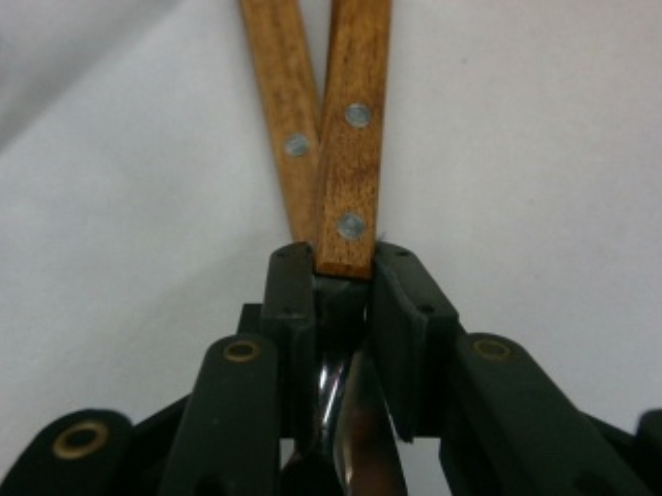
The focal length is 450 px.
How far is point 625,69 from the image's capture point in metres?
0.142

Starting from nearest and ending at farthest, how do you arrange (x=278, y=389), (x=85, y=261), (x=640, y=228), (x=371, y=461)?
1. (x=278, y=389)
2. (x=371, y=461)
3. (x=85, y=261)
4. (x=640, y=228)

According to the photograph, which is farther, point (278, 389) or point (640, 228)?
point (640, 228)

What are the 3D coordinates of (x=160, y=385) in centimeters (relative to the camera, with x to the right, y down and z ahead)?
(-4.2, 3.4, 10.7)

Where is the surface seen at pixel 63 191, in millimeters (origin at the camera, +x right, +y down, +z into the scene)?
(-71, -15, 113)

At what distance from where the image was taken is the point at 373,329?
89 mm

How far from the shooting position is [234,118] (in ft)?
0.404

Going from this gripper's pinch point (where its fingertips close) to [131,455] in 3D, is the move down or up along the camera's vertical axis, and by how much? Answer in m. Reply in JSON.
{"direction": "down", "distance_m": 0.018}

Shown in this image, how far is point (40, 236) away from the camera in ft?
0.362

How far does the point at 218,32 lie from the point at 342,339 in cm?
9.6

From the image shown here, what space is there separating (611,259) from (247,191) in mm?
102

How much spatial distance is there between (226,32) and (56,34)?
0.048 m

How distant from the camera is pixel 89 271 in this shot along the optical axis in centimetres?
11.0

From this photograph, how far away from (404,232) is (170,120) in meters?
0.071

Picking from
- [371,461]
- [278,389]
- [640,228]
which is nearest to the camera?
[278,389]

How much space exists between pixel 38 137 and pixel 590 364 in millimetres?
159

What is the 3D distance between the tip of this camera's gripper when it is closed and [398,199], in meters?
0.029

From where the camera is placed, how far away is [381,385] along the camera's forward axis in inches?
3.51

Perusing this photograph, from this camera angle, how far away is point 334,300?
0.292 ft

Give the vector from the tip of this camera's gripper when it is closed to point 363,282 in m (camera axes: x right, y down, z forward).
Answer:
(0.004, -0.001, -0.025)

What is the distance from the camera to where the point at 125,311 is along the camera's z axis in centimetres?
11.0

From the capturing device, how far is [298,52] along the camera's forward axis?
0.331 feet

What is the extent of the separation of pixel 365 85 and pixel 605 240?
8.6cm

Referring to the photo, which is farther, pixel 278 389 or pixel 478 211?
pixel 478 211

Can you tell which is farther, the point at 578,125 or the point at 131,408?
the point at 578,125

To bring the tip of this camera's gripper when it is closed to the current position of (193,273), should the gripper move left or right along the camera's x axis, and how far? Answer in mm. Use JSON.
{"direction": "left", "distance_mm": 38}

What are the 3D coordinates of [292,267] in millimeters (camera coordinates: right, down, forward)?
(-7, 4, 86)
